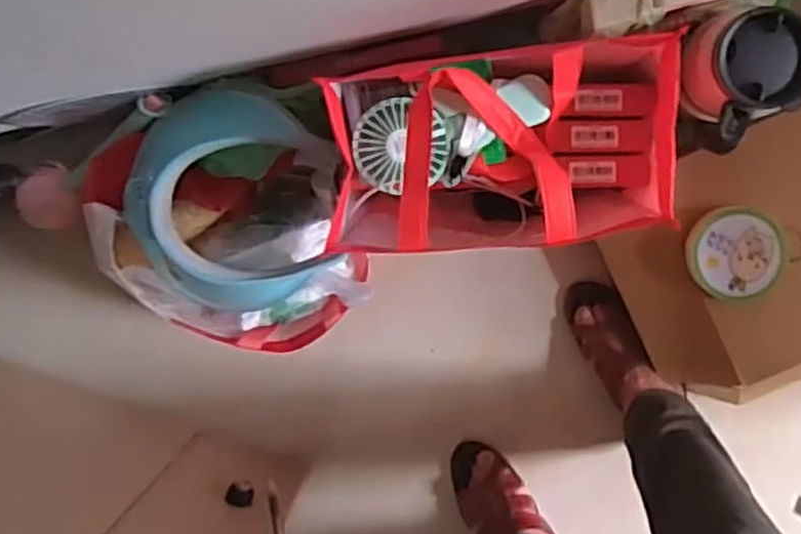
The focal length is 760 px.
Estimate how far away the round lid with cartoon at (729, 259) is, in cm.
78.9
